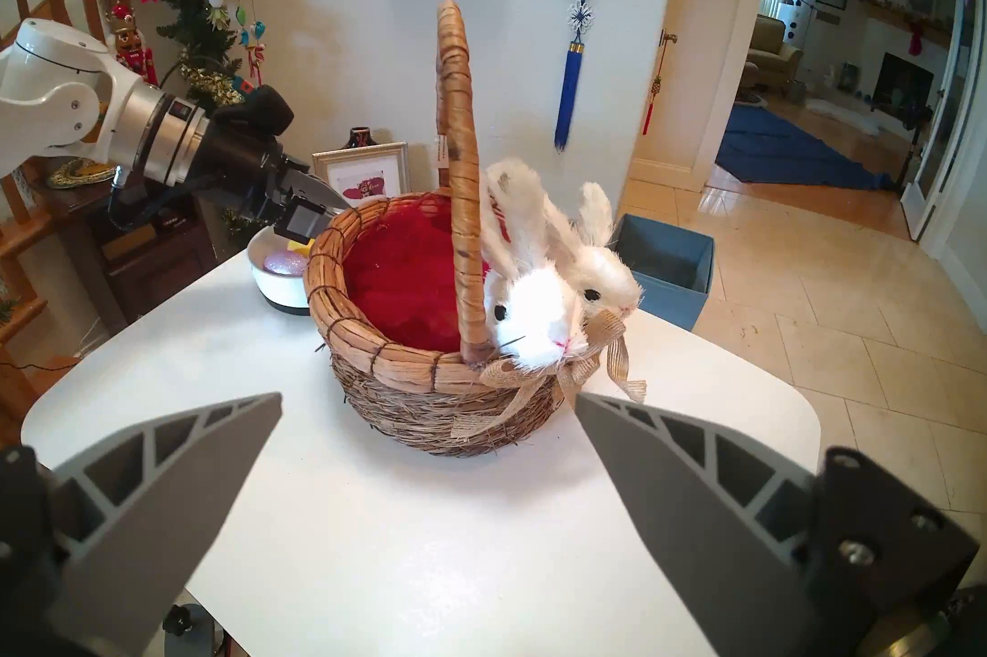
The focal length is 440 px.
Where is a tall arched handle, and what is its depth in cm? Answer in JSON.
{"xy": [455, 163], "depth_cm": 21.2}
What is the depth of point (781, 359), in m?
1.43
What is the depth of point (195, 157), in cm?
35.1
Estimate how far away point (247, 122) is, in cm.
37.1
